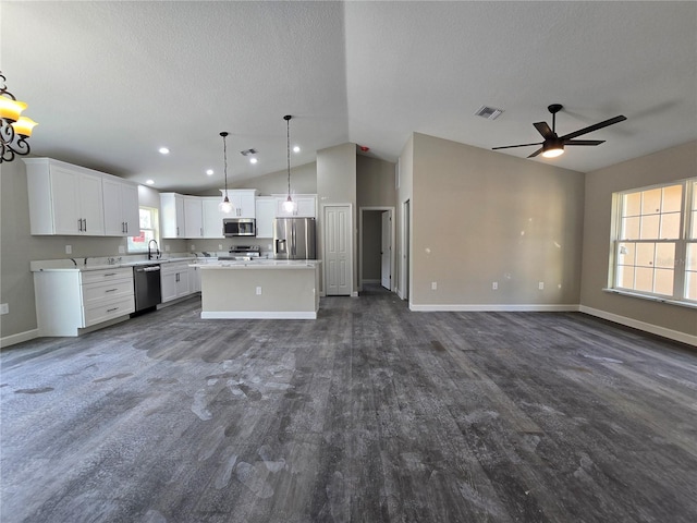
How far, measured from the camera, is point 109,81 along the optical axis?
3.00 meters

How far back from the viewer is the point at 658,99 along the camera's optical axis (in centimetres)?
296

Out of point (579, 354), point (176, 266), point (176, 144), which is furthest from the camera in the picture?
point (176, 266)

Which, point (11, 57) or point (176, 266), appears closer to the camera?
point (11, 57)

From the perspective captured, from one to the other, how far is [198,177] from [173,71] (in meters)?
3.79

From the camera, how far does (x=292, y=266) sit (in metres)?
4.60

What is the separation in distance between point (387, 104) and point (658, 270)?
438cm

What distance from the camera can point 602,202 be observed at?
4867mm

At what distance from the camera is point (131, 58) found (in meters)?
2.78

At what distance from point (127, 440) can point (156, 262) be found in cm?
447

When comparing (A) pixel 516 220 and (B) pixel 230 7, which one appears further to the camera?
(A) pixel 516 220

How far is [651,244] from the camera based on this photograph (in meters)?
4.18

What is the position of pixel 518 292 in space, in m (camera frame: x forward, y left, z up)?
(5.32, -3.03, -0.55)

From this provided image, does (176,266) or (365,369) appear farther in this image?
(176,266)

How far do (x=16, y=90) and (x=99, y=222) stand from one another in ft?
6.75

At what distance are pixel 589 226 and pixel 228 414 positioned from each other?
6072 mm

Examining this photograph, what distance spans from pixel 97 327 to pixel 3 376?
5.15ft

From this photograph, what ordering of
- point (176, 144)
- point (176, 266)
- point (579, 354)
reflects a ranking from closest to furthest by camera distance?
point (579, 354)
point (176, 144)
point (176, 266)

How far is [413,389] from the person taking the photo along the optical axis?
249cm

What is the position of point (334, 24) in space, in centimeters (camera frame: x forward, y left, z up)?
(284, 13, 225)

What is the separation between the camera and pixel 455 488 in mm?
1490

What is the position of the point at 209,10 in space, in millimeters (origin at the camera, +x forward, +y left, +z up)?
(2436, 1131, 2044)

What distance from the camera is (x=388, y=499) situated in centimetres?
143
